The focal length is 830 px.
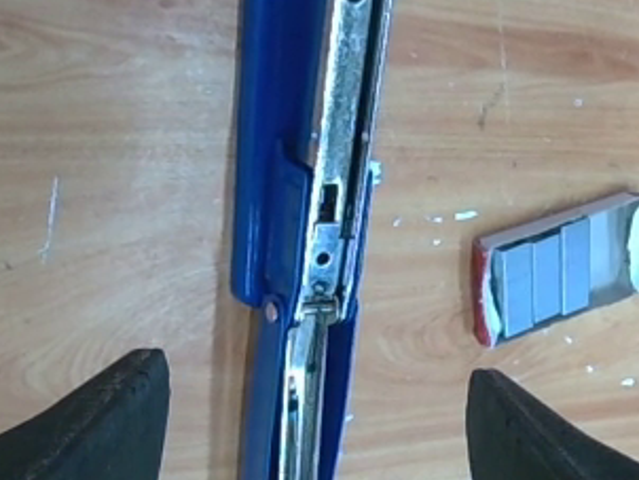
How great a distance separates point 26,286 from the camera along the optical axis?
0.217 m

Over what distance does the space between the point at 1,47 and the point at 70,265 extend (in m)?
0.058

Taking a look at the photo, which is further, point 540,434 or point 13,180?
point 13,180

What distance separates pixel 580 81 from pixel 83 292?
0.570 ft

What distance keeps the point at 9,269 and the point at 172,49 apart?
0.071 meters

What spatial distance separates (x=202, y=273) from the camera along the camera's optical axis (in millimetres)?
239

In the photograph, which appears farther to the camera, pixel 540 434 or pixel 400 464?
pixel 400 464

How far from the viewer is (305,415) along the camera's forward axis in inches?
9.48

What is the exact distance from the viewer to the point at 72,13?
20.0 centimetres

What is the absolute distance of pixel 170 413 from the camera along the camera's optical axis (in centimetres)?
24.9

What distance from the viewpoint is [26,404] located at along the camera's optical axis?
22.7cm

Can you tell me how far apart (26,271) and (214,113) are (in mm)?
65

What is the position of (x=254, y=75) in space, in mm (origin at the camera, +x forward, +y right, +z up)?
(219, -17, 43)

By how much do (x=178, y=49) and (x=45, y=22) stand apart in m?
0.034

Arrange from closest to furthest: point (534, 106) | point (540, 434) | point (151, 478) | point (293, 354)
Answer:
point (540, 434), point (151, 478), point (293, 354), point (534, 106)

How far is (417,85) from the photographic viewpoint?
25.0 cm

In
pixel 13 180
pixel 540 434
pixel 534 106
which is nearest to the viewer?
pixel 540 434

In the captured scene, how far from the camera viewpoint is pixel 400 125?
0.827ft

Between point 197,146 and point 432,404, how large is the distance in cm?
13.3

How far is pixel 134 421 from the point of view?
0.121 m

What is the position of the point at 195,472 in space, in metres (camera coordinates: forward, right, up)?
(0.261, -0.040, -0.074)

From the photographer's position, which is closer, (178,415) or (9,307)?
(9,307)

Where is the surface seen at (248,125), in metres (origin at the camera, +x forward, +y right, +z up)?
(0.224, -0.019, 0.030)
